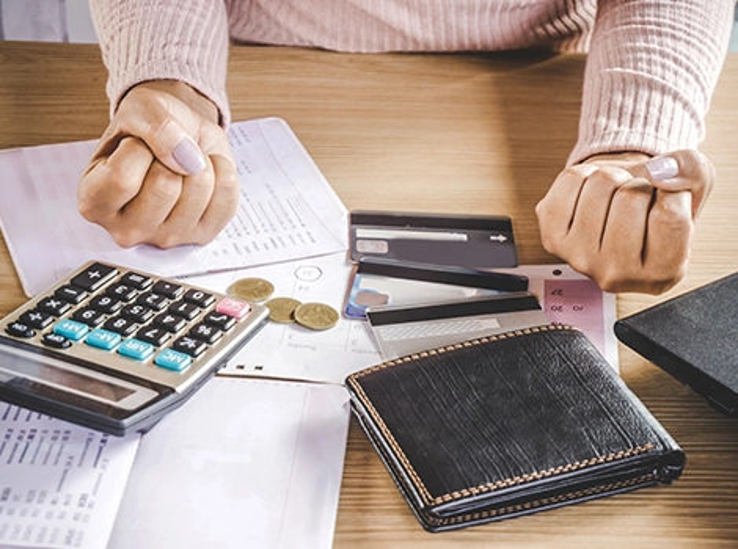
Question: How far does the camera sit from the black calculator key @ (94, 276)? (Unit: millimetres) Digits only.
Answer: 617

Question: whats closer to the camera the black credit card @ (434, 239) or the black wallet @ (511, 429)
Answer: black wallet

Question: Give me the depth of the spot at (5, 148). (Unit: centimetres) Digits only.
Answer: 74.8

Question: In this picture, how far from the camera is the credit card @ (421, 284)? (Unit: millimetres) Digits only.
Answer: 652

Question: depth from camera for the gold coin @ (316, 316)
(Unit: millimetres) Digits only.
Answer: 632

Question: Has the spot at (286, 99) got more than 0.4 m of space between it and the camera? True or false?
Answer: true

